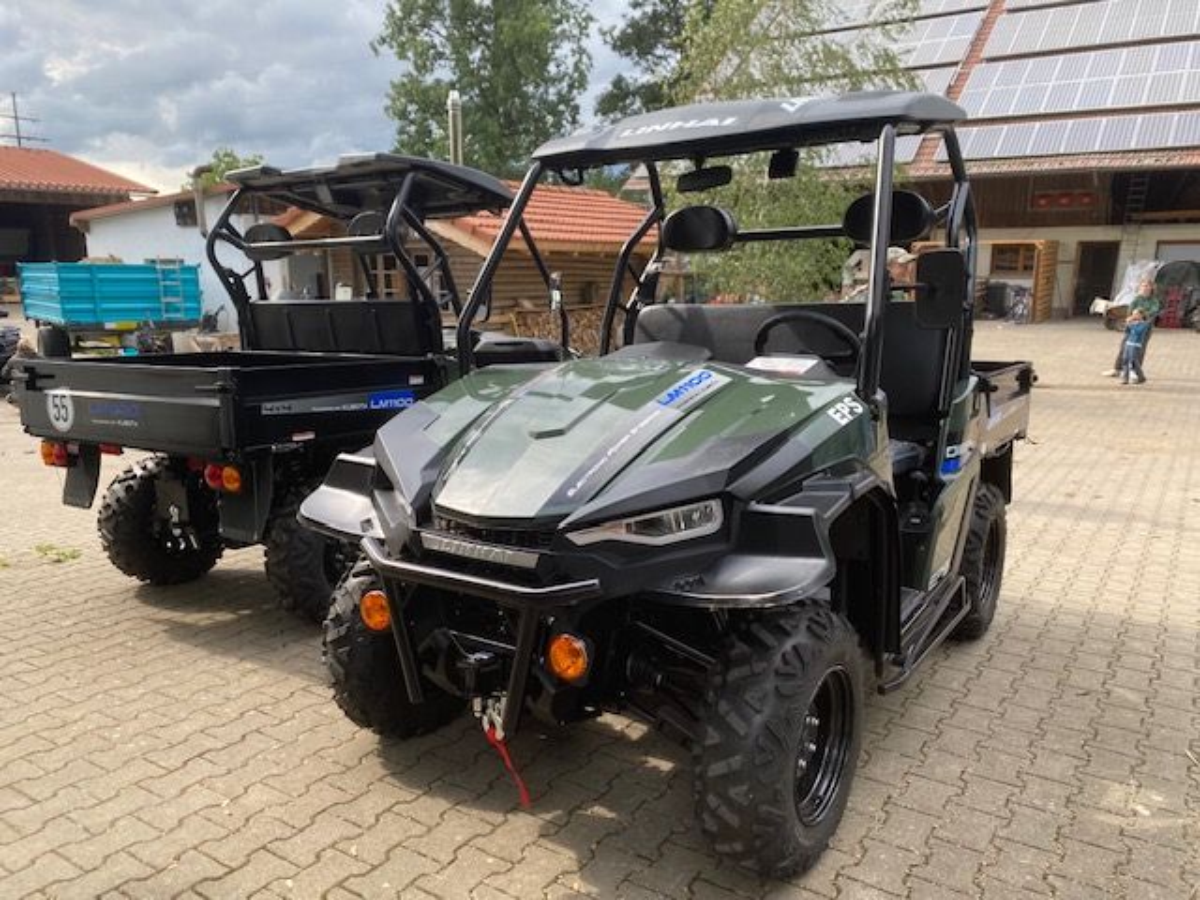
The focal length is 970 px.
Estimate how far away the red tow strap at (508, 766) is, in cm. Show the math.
Endpoints: (488, 726), (530, 806)
Actual size ≈ 26.7 cm
Size in pixels = sqrt((530 - 488)^2 + (806 - 726)^2) = 90 px
Distance from the camera = focal length * actual size / size in pixels = 970 * 26.7 / 90 = 287.8 cm
